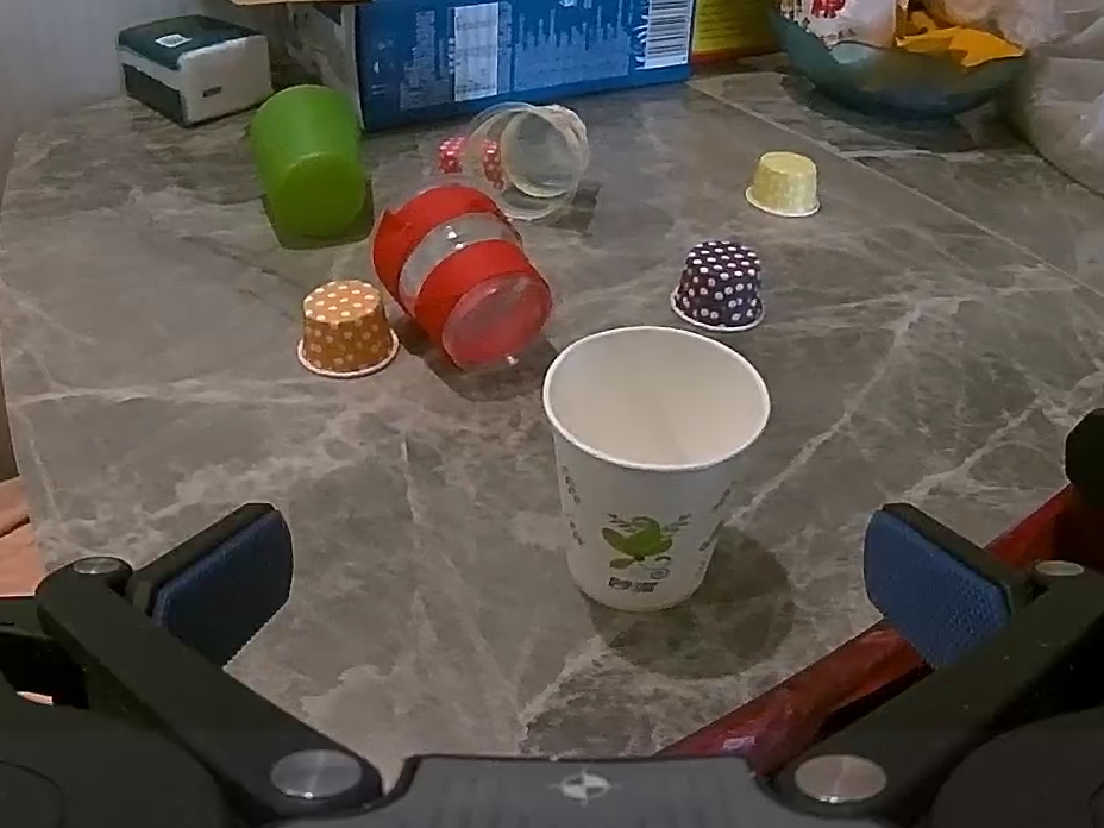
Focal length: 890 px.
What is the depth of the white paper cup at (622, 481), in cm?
30.7
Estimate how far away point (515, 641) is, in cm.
28.3
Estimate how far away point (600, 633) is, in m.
0.288
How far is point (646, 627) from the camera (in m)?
0.291
